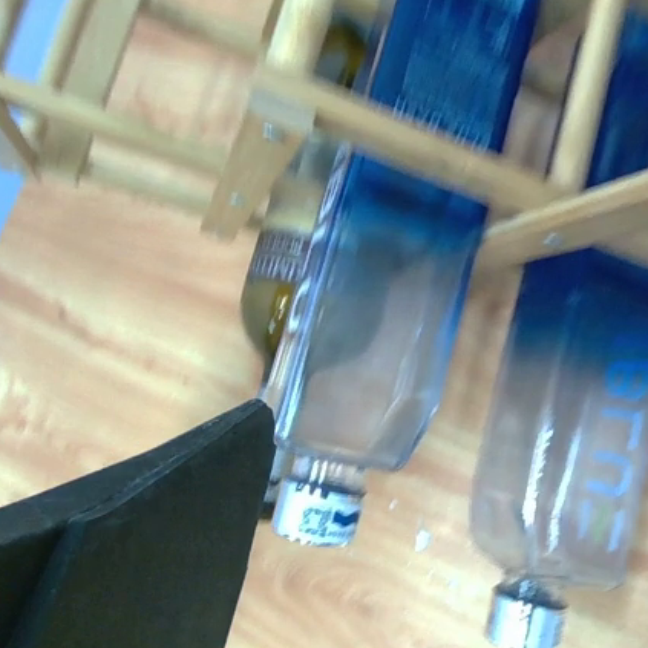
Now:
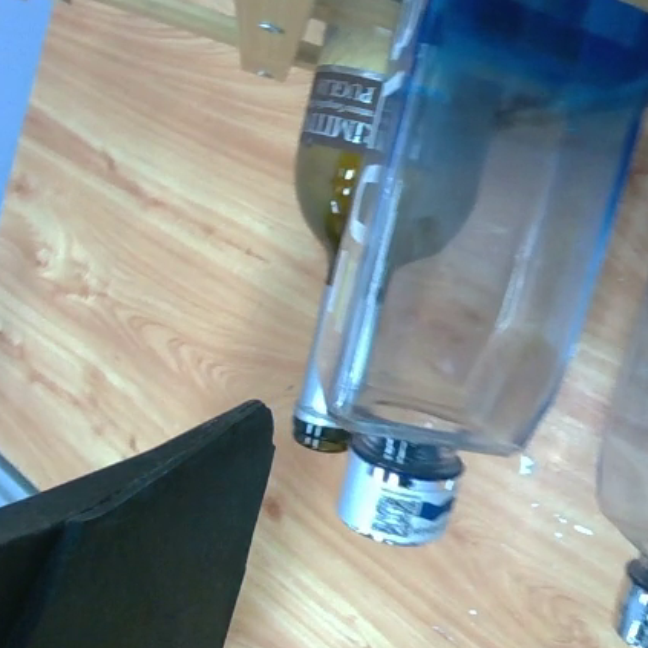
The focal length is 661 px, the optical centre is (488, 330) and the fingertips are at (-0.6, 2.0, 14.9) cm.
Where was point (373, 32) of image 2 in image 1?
[304, 206]
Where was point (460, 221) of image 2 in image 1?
[362, 336]
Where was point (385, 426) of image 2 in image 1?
[313, 451]
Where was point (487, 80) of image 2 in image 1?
[384, 239]
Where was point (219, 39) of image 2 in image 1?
[191, 209]
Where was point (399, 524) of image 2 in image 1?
[317, 528]
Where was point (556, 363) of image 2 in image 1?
[426, 411]
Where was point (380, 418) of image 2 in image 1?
[310, 447]
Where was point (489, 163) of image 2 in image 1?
[388, 298]
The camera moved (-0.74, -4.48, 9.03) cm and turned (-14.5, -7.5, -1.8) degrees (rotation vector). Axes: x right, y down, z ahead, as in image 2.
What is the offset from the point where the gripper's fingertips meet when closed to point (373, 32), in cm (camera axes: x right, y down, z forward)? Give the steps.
Same point in image 1: (304, 206)
Lens distortion: small
With the camera's turn undone = (304, 206) rotated by (14.5, 7.5, 1.8) degrees = (390, 21)
Shift in x = 390 − 373 = 17 px
Pixels from centre = 390 − 488 = -98 px
Depth = (focal length × move right − pixels from centre × move ahead) ÷ shift = (661 × (-0.74) − (-98) × 9.03) ÷ 17 = (-489.14 − (-884.94)) ÷ 17 = 395.8 ÷ 17 = 23.3 cm
Right of the camera = (x − centre x) × depth ÷ focal length = (373 − 488) × 23.3 ÷ 661 = -4.1 cm
Down from the camera = (y − centre y) × depth ÷ focal length = (32 − 330) × 23.3 ÷ 661 = -10.5 cm
From the fingertips = (right, down, depth) − fingertips = (-4.1, -10.5, 23.3) − (-0.6, 2.0, 14.9) = (-3.5, -12.5, 8.4) cm
Is that point where the fingertips would close? no
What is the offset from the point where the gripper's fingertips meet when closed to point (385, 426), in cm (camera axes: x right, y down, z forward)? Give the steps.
Same point in image 1: (313, 451)
Lens distortion: small
With the camera's turn undone = (313, 451) rotated by (14.5, 7.5, 1.8) degrees = (404, 277)
Shift in y = 277 − 426 = -149 px
Pixels from centre = 277 − 330 = -53 px
Depth = (focal length × move down − pixels from centre × move ahead) ÷ shift = (661 × (-4.48) − (-53) × 9.03) ÷ (-149) = (-2961.28 − (-478.59)) ÷ (-149) = -2482.69 ÷ (-149) = 16.7 cm
Right of the camera = (x − centre x) × depth ÷ focal length = (385 − 488) × 16.7 ÷ 661 = -2.6 cm
Down from the camera = (y − centre y) × depth ÷ focal length = (426 − 330) × 16.7 ÷ 661 = 2.4 cm
From the fingertips = (right, down, depth) − fingertips = (-2.6, 2.4, 16.7) − (-0.6, 2.0, 14.9) = (-2.0, 0.4, 1.8) cm
Is that point where the fingertips would close? maybe
